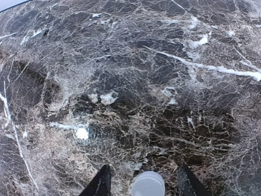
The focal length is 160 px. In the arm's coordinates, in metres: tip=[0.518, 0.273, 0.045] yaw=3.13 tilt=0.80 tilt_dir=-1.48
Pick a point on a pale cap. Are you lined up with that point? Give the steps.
Pale cap: pixel (147, 186)
Going straight down, the gripper lands at: (148, 166)
Gap right in the picture ≈ 0.001 m
Gap up in the picture ≈ -0.012 m
Picture right, in the arm's axes = (cos(yaw), sin(yaw)) = (cos(3.13), sin(3.13)) = (-1.000, 0.012)
Picture up, in the arm's axes = (-sin(yaw), cos(yaw)) = (-0.012, -1.000)
Move = gap right × picture right + gap up × picture up = 0.001 × (-1.000, 0.012) + (-0.012) × (-0.012, -1.000) = (-0.001, 0.012) m
New position = tip + move = (0.518, 0.273) + (-0.001, 0.012) = (0.517, 0.285) m
Distance to move = √((-0.001)² + 0.012²) = 0.012 m
Lined up (within 0.02 m)? 0.012 < 0.02, so yes
